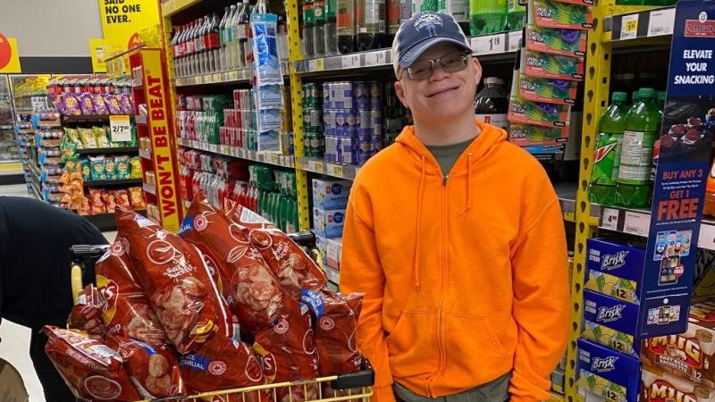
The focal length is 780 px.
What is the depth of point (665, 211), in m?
1.790
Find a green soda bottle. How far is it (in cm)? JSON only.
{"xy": [638, 150], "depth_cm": 197.6}
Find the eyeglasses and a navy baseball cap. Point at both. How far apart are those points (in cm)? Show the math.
Eyeglasses: pixel (430, 64), depth ≈ 183.5 cm
Navy baseball cap: pixel (424, 37), depth ≈ 183.5 cm
Offset in the image plane ≈ 6.6 cm
Depth offset = 183.5 - 183.5 = 0.0 cm
Distance = √(offset in the image plane² + depth offset²) = √(6.6² + 0.0²) = 6.6 cm
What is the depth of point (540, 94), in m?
2.140
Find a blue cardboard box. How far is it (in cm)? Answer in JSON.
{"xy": [611, 322], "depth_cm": 212.7}
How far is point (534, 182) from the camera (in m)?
1.861
